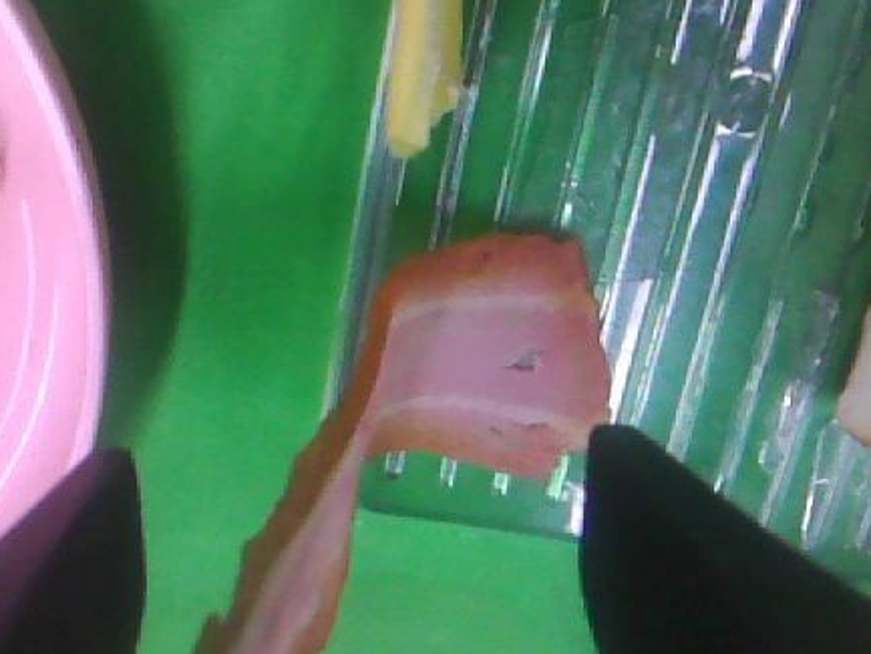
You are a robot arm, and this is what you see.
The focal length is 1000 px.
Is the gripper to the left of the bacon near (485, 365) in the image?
yes

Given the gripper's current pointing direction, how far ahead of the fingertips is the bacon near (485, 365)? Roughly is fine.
Approx. 7 cm.

